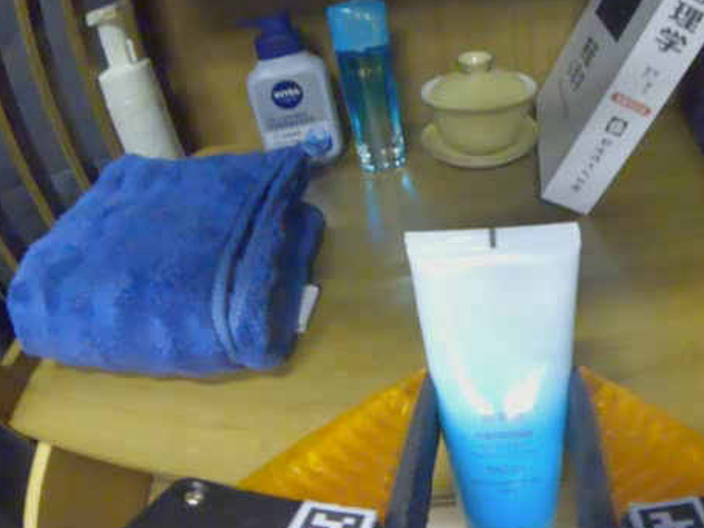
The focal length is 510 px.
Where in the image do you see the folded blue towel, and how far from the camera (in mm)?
[173,263], 231 mm

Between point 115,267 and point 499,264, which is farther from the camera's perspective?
point 115,267

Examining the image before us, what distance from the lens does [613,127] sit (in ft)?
0.760

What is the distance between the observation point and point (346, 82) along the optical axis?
326 millimetres

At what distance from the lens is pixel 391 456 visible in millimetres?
106

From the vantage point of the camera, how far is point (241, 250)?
24.2cm

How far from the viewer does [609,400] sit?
0.114 meters

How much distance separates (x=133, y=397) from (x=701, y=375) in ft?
0.912

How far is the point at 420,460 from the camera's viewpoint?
10.5cm

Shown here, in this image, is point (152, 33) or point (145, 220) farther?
point (152, 33)

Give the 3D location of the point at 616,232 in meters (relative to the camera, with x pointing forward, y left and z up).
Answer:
(0.261, -0.150, 0.018)

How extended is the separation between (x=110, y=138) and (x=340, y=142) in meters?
0.188

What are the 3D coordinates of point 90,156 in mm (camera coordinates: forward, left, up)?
(334, 201, 78)

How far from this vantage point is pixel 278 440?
21.4 cm

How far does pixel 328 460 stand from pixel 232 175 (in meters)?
0.218

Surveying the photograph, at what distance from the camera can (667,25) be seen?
7.10 inches

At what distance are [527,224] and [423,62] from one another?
0.639ft

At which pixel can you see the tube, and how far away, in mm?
[497,368], 119 mm

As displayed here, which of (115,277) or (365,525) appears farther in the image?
(115,277)
